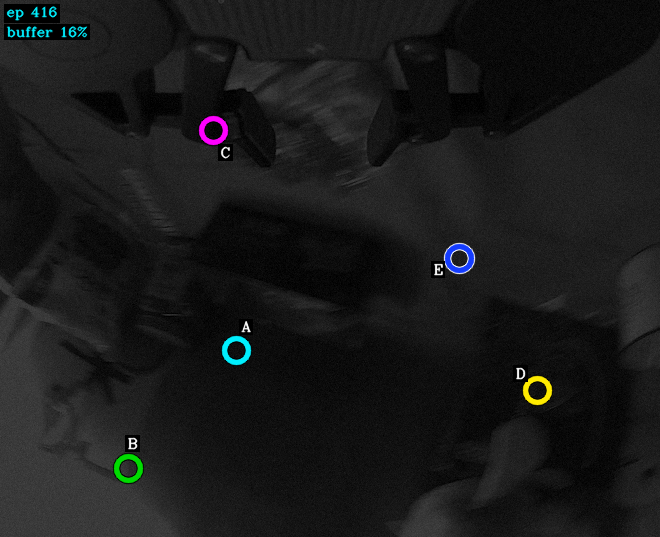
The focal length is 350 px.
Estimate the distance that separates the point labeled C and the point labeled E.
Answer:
291 millimetres
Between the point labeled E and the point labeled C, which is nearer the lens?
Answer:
the point labeled C
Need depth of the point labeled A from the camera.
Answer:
524 millimetres
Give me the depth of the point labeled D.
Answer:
314 millimetres
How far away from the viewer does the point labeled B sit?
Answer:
411 millimetres
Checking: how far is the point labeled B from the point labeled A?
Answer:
268 millimetres
